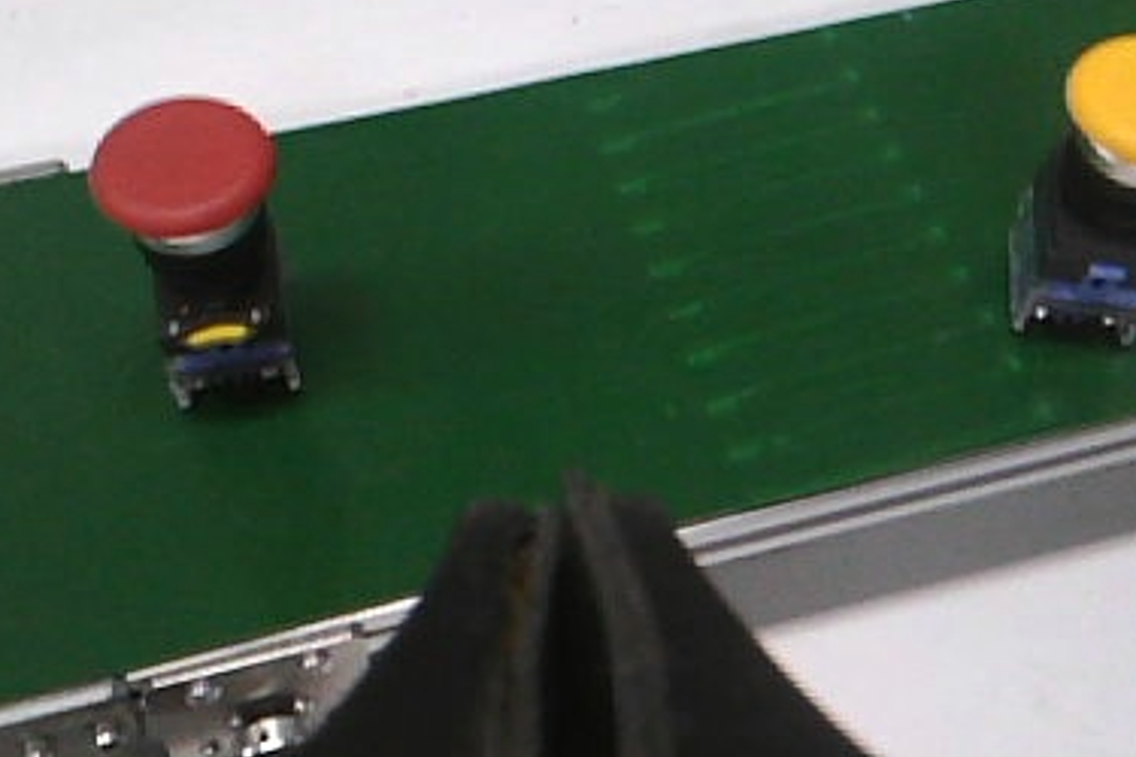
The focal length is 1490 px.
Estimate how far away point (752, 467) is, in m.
0.358
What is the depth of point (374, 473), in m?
0.355
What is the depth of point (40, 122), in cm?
51.1
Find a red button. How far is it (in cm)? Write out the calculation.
Location: (189, 165)
Opposite edges: (92, 168), (274, 168)
Span in pixels = 274 - 92 = 182 px
Physical span ≈ 3.8 cm
Distance = focal length · physical span / span in pixels = 1490 · 3.8 / 182 = 31.1 cm
